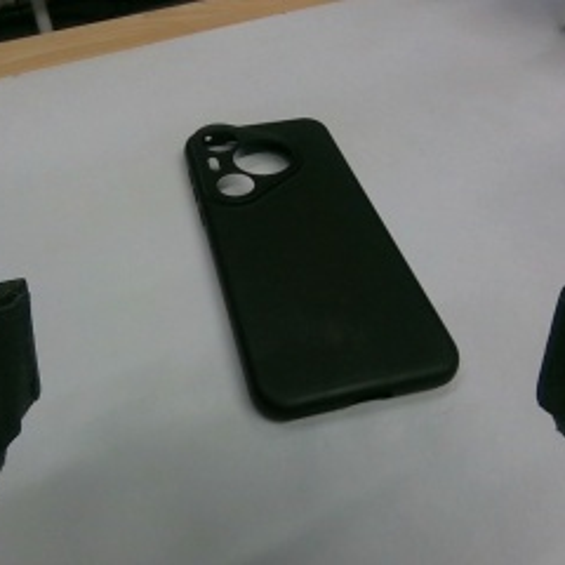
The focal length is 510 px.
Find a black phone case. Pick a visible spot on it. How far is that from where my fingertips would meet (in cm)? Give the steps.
Where the fingertips would meet: pixel (287, 312), depth ≈ 11.2 cm
Black phone case: pixel (342, 337), depth ≈ 18.6 cm
Forward = object depth - fingertip depth = 18.6 - 11.2 = 7.4 cm
Right of the fingertips ≈ 2.7 cm
Down from the fingertips ≈ 1.4 cm
Straight-line distance = √(forward² + right² + down²) = √(7.4² + 2.7² + 1.4²) = 8.0 cm
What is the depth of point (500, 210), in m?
0.243
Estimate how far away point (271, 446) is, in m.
0.169
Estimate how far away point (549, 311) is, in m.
0.205
